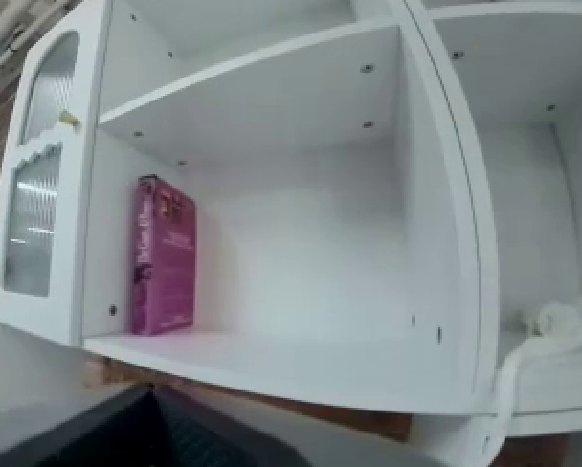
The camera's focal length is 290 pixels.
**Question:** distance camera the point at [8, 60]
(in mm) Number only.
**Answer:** 891

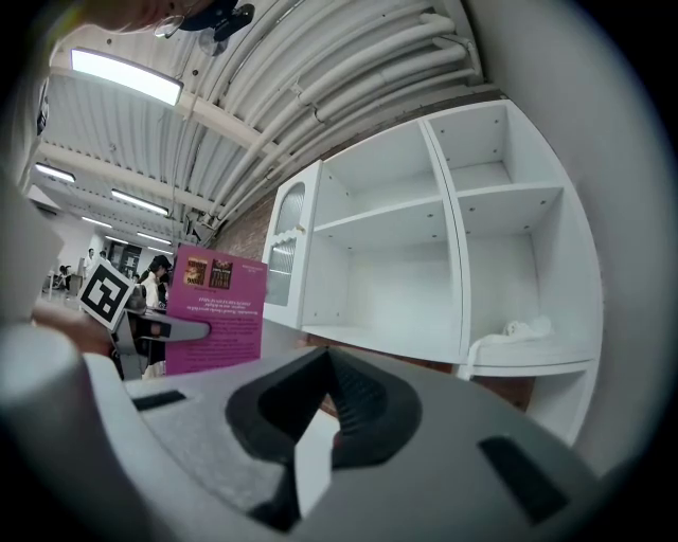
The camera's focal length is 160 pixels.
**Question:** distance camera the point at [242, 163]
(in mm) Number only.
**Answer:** 1217

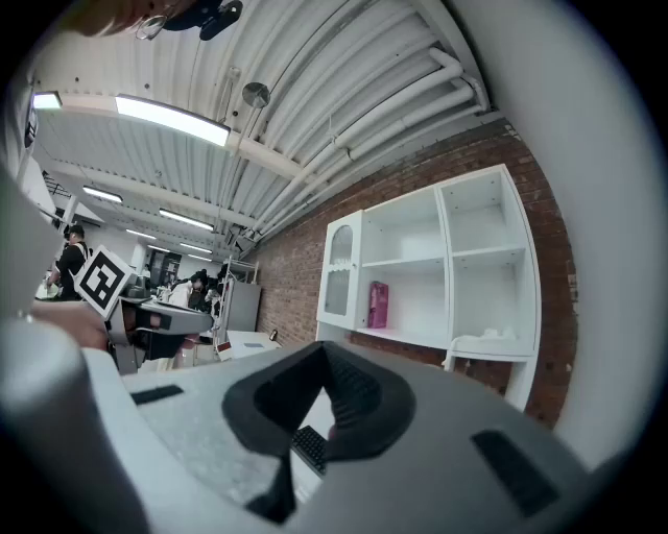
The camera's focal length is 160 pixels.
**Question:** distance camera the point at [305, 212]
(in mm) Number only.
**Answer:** 2135

